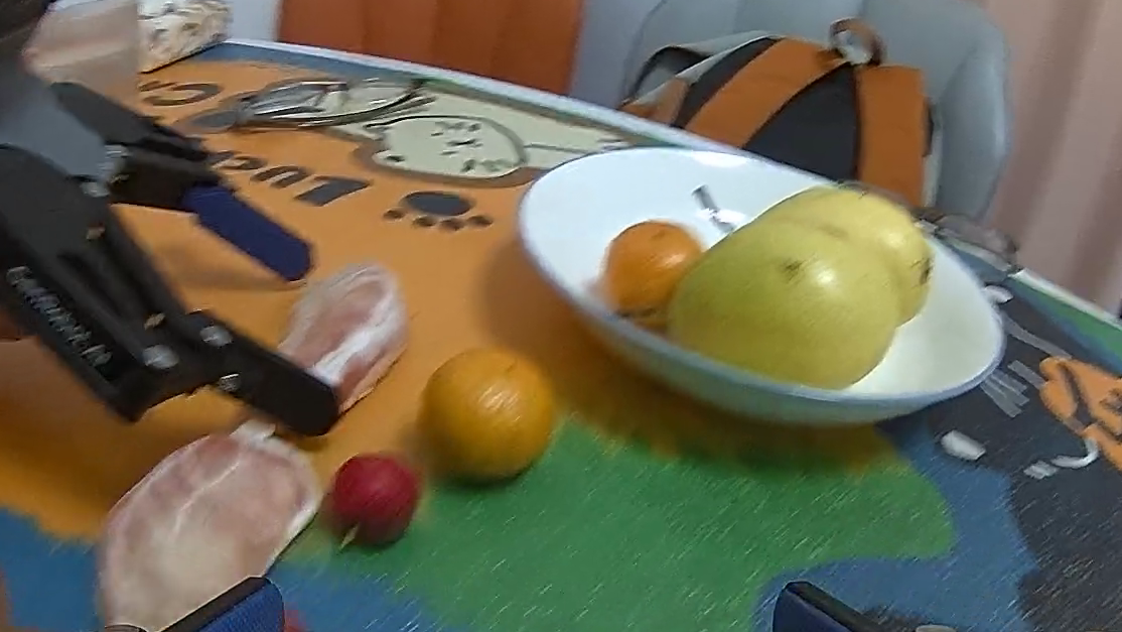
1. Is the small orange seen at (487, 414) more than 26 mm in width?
Yep.
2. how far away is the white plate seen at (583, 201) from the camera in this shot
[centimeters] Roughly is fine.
About 33 cm.
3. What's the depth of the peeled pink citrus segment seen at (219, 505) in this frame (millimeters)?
Somewhere near 181 mm.
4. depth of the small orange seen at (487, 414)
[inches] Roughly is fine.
Close to 8 in.
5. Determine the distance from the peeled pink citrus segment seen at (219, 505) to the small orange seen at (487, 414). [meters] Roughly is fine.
They're about 0.08 m apart.
